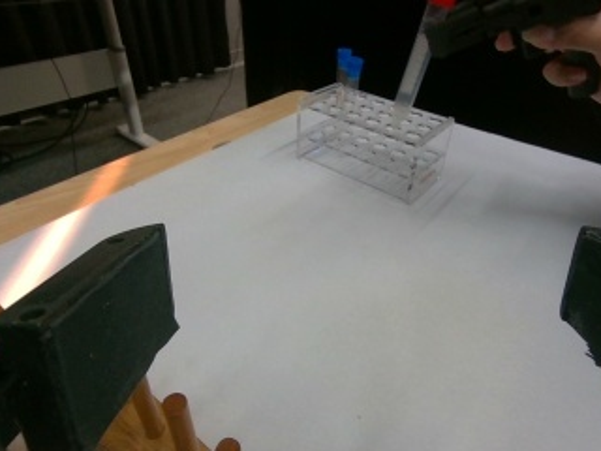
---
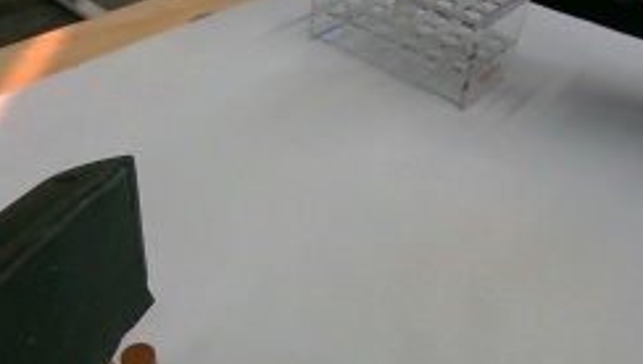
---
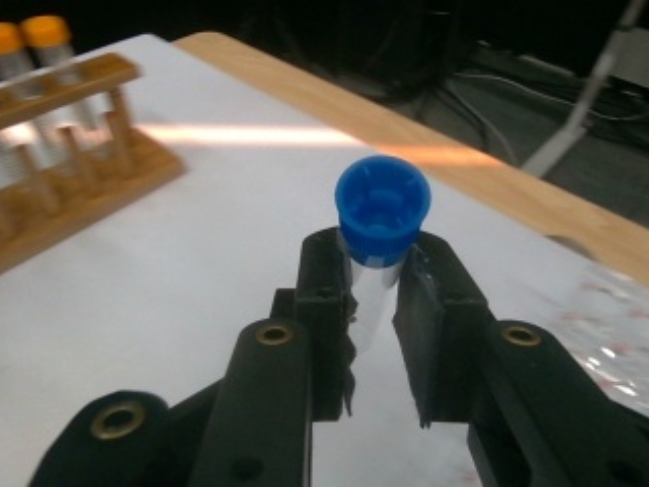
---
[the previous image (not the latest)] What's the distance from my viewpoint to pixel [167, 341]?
Approx. 267 mm
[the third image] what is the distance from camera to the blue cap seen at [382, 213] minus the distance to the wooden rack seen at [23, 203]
Approx. -255 mm
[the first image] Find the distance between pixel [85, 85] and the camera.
Approx. 1666 mm
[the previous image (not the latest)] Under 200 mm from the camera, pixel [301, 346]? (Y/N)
N
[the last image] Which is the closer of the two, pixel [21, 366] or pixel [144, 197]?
Pixel [21, 366]
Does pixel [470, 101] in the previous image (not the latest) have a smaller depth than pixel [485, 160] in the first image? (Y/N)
Y
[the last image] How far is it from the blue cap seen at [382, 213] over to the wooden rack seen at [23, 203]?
Approx. 345 mm
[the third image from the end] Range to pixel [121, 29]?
Approx. 2096 mm
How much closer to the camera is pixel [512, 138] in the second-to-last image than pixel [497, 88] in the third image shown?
1418 mm
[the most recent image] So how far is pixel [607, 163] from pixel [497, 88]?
Approx. 554 mm
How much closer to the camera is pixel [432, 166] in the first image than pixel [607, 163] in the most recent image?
1057 mm
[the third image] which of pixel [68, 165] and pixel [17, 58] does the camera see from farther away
Pixel [68, 165]
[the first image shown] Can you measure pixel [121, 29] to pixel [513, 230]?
Approx. 2258 mm
